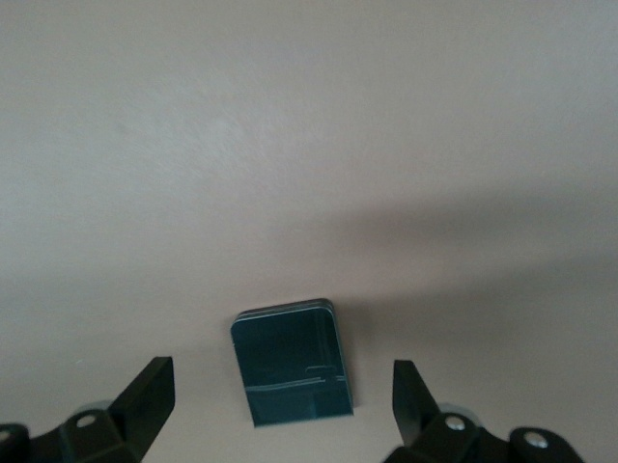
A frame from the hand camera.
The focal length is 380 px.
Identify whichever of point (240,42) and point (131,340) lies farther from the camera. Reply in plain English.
I think point (131,340).
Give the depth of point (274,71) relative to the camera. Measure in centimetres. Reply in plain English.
Somewhere near 24.4 centimetres.
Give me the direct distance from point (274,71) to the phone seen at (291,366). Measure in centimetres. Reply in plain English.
19.9 centimetres
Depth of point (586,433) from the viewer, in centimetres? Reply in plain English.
I'd estimate 26.6 centimetres.
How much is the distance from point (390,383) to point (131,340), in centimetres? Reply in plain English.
Just about 19.5 centimetres.
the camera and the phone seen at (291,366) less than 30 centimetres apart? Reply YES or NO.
YES
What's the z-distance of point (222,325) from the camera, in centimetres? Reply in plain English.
Roughly 27.3 centimetres.
